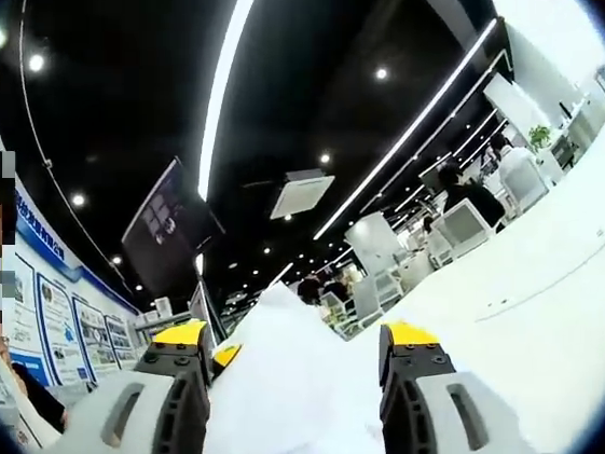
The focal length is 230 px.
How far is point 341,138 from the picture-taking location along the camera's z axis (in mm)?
3359

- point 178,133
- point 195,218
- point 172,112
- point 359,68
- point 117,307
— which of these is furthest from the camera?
point 117,307

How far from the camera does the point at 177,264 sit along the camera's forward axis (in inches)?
32.40

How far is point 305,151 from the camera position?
327.4 centimetres

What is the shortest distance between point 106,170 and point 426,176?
12.653ft

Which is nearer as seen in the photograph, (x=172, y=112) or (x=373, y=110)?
(x=172, y=112)

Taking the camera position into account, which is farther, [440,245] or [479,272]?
[440,245]

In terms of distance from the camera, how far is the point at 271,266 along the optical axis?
18.629 ft

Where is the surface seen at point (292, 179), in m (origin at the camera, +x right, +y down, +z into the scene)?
(-0.140, -0.691, 3.252)

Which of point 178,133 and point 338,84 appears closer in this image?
point 178,133

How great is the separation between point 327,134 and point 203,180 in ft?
6.20

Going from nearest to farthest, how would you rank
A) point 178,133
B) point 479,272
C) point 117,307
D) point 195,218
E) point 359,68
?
point 479,272
point 195,218
point 178,133
point 359,68
point 117,307

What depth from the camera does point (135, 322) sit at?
11.921ft

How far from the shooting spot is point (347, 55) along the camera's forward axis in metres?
2.06

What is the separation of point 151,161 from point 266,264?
4012 mm

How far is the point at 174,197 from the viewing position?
2.517 feet

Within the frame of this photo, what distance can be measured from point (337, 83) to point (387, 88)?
0.95m

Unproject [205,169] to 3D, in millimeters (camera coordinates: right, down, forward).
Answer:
(-1032, -610, 2209)

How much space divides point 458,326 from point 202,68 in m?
2.35

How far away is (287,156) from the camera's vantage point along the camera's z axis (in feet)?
10.56

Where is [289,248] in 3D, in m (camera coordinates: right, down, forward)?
(-0.329, 0.551, 5.766)

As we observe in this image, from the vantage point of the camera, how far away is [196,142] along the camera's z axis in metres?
2.26

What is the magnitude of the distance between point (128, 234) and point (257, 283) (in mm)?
5156
